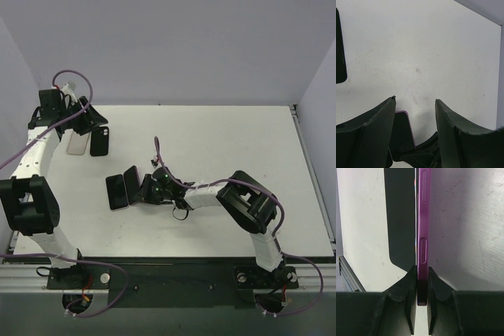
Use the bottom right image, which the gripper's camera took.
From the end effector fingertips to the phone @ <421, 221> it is 2.6 in.
